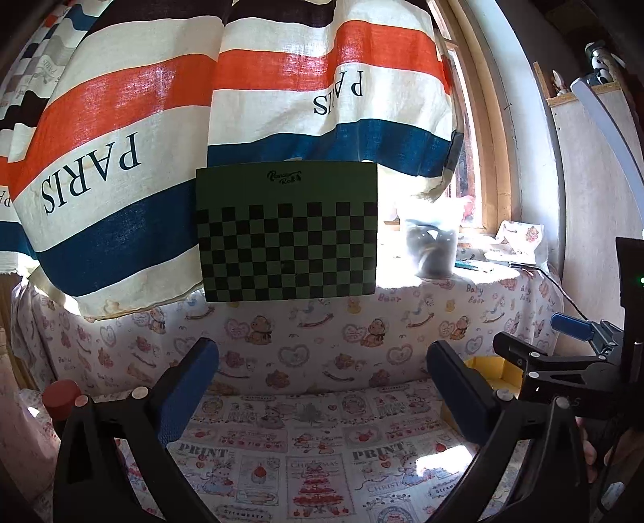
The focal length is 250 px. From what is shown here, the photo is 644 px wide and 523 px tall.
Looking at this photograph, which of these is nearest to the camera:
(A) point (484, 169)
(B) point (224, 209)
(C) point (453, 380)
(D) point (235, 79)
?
(C) point (453, 380)

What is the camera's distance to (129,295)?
19.8 centimetres

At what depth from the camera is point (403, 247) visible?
0.32 meters

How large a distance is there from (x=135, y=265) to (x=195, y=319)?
0.09 meters

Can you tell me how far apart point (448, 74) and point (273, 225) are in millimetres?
324

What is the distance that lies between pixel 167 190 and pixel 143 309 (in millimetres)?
126

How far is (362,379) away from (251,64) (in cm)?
44.6

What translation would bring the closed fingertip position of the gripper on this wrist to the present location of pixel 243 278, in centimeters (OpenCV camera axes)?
(-7.3, -2.5, 9.7)

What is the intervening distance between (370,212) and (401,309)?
12.5 cm

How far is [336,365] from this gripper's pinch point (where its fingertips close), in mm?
177

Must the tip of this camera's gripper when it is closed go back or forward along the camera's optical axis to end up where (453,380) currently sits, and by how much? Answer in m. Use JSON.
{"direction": "back", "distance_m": 0.053}

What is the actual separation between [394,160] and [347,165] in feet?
0.36

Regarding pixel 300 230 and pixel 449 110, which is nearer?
pixel 300 230

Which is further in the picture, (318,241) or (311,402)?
(311,402)

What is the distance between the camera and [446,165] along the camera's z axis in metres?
0.26

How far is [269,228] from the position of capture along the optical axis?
218 mm

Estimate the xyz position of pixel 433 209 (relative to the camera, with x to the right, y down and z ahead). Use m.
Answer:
(0.135, -0.071, 0.268)

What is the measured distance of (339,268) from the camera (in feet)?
0.78

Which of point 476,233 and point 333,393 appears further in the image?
point 476,233

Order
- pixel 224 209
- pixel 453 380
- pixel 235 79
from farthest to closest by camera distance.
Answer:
pixel 235 79
pixel 224 209
pixel 453 380

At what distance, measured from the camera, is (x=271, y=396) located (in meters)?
0.28

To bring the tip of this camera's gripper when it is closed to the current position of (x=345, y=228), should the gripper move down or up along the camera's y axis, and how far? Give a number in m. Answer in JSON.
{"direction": "up", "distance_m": 0.072}

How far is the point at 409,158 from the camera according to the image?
27.6 cm

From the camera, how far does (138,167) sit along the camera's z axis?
0.16m

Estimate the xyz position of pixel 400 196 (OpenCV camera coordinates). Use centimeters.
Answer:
(10.3, -9.3, 29.7)

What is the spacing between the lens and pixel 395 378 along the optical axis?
298mm

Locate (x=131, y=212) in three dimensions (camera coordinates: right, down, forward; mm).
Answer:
(-171, -50, 171)
